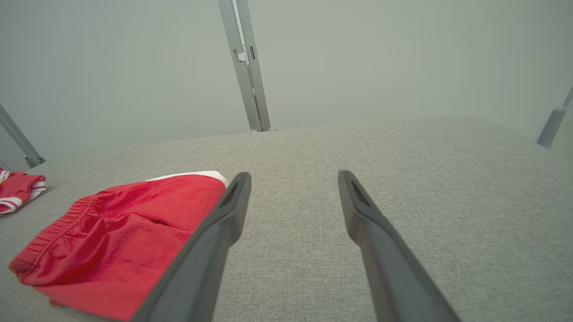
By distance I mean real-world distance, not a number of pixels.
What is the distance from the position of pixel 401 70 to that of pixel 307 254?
662 millimetres

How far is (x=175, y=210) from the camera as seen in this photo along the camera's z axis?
0.721 ft

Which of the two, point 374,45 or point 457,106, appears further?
point 457,106

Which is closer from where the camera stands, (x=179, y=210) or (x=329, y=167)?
(x=179, y=210)

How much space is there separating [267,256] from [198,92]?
67.2cm

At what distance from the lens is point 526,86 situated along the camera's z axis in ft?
2.124

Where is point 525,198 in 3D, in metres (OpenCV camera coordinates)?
(0.262, 0.043, 0.229)

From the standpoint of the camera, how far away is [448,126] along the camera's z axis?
0.388m

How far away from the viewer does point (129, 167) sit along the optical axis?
1.292 feet

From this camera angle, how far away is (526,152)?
0.985ft

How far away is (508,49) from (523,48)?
45 mm

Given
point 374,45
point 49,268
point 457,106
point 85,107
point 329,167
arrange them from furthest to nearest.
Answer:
point 85,107 > point 457,106 > point 374,45 > point 329,167 > point 49,268

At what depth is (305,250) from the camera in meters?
0.208

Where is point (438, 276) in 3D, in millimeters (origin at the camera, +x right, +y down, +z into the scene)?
(124, 95, 175)

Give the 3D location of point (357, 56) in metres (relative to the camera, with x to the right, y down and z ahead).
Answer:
(0.211, -0.304, 0.645)

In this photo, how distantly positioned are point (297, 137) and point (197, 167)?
7.25 inches

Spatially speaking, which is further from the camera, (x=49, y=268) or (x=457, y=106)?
(x=457, y=106)

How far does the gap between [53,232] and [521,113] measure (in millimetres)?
1136

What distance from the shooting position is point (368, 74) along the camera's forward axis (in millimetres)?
669

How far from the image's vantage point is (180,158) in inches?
15.48

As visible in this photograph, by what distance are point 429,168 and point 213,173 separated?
0.278 metres

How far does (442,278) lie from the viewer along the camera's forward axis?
0.566 feet

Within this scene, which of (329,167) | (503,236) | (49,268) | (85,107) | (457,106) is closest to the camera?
(49,268)
